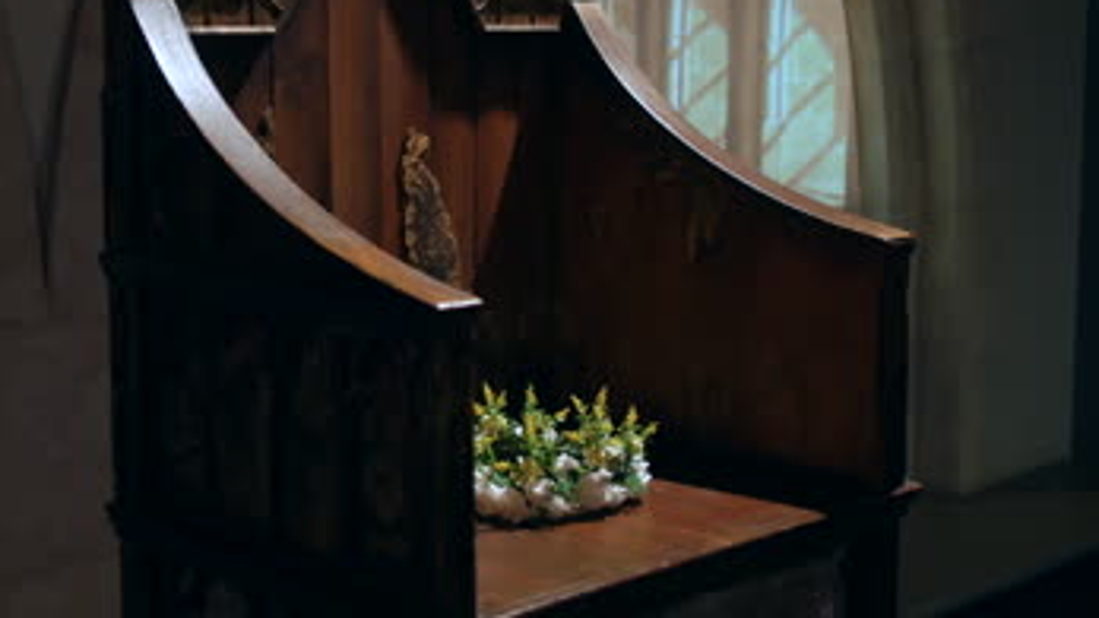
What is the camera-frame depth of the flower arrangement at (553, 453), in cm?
202.9
